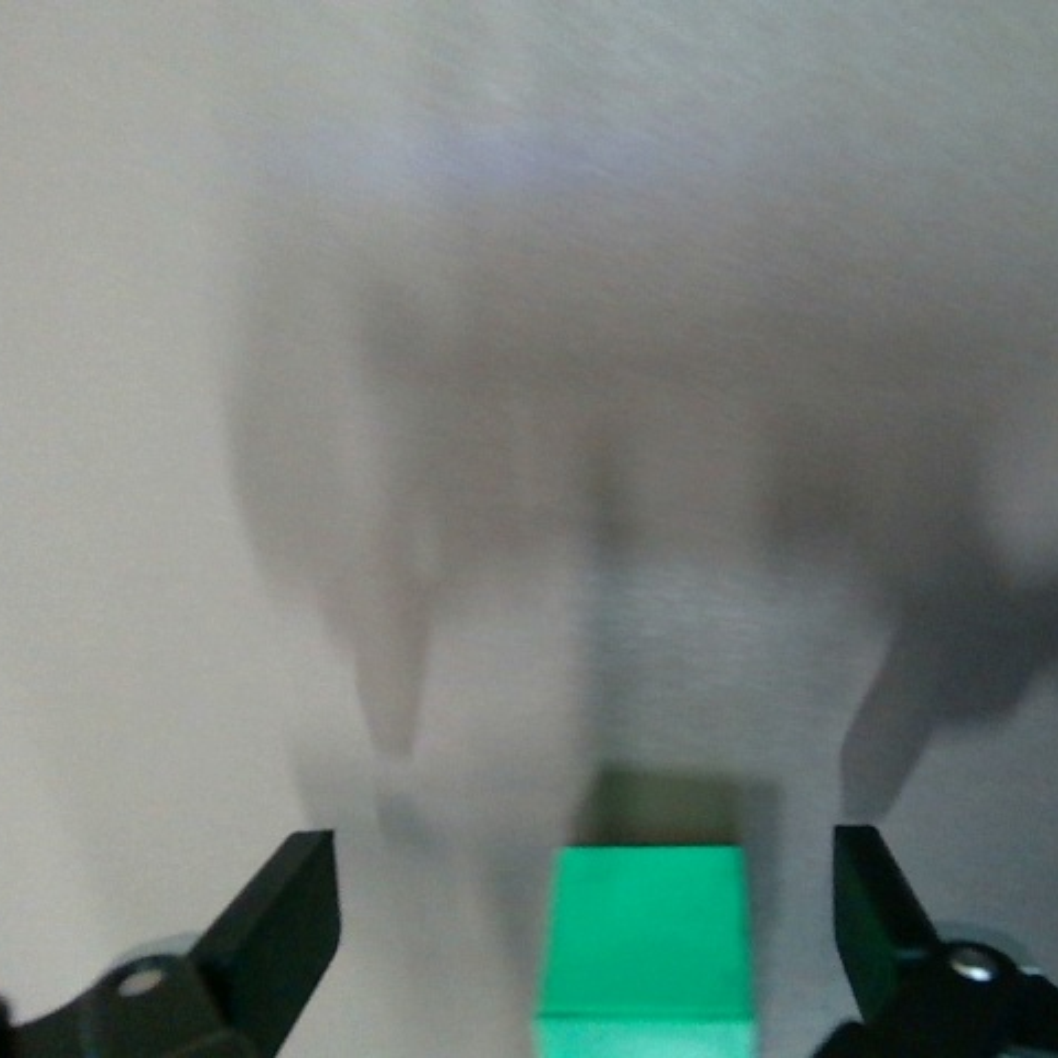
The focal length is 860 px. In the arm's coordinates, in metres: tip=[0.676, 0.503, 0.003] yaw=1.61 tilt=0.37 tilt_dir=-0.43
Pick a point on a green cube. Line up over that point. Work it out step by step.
Green cube: pixel (642, 946)
Where the gripper would land: (586, 842)
Gap right in the picture: about 0.015 m
Gap up in the picture: about 0.005 m (measured parallel to the ground, though from here the point appears below the landing spot)
Picture right, in the arm's axes = (cos(yaw), sin(yaw)) = (cos(1.61), sin(1.61)) = (-0.039, 0.999)
Picture up, in the arm's axes = (-sin(yaw), cos(yaw)) = (-0.999, -0.039)
Move = gap right * picture right + gap up * picture up = 0.015 * (-0.039, 0.999) + 0.005 * (-0.999, -0.039) = (-0.006, 0.015) m
New position = tip + move = (0.676, 0.503) + (-0.006, 0.015) = (0.670, 0.518) m
Distance to move = sqrt((-0.006)^2 + 0.015^2) = 0.016 m
Lined up before the move (within 0.02 m)? 0.016 < 0.02, so yes
